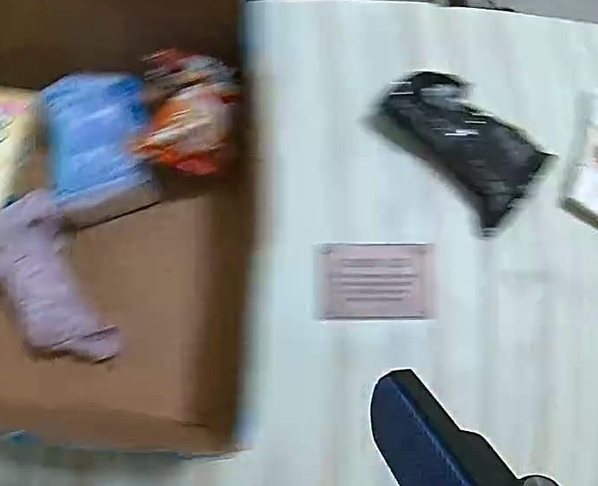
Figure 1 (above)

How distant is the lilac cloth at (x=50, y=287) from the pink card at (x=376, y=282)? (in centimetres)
~20.4 cm

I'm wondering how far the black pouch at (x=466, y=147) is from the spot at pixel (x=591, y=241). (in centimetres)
~12.7 cm

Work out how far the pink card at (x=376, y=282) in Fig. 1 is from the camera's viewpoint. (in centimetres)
~35.0 cm

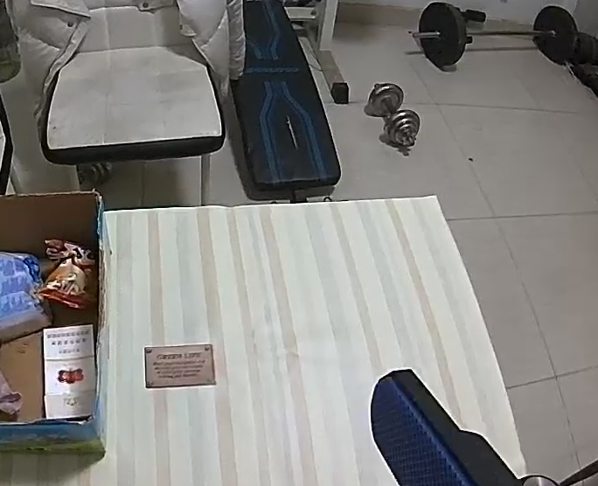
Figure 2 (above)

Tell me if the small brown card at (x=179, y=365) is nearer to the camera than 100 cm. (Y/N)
Y

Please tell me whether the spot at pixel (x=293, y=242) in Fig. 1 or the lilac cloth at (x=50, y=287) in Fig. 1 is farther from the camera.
The spot at pixel (x=293, y=242) in Fig. 1

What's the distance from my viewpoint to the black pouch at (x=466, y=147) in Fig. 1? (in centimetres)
~34.8 cm

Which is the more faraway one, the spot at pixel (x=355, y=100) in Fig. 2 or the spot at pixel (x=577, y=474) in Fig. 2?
The spot at pixel (x=355, y=100) in Fig. 2

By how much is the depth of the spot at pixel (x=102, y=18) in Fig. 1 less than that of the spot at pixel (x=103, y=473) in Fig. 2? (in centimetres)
17.0 cm

